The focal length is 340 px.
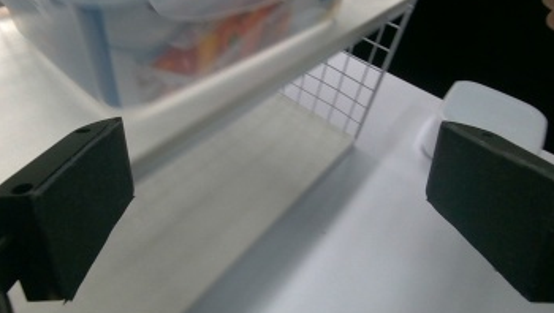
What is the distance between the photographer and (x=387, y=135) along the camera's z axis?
0.48 metres

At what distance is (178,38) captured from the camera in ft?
0.47

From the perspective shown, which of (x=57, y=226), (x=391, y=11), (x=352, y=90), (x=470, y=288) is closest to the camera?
(x=57, y=226)

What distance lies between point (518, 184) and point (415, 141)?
1.407 feet

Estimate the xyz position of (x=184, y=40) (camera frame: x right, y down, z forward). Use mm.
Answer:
(-40, -50, 145)

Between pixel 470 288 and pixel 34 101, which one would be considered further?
pixel 470 288

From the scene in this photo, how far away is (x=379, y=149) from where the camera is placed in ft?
1.51

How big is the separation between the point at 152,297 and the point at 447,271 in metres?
0.28

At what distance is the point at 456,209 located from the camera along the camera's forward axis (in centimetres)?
9.3

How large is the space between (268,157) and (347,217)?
0.362 ft

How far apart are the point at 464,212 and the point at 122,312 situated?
0.27 metres

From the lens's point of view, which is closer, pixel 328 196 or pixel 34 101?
pixel 34 101

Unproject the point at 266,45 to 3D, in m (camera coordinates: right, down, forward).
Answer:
(-0.006, -0.065, 0.199)

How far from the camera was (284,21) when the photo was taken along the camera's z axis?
19.7 cm

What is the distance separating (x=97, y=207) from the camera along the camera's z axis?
0.08m

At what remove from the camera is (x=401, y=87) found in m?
0.57

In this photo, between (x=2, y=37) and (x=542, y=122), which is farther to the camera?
(x=542, y=122)

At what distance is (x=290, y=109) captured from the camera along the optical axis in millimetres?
465

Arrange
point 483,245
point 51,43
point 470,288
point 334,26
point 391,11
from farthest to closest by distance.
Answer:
point 470,288
point 391,11
point 334,26
point 51,43
point 483,245

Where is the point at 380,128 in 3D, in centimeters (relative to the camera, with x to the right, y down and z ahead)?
(14.4, -3.9, 48.8)

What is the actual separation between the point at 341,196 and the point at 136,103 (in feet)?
0.95

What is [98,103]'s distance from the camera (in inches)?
5.98

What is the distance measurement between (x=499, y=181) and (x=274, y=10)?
142mm
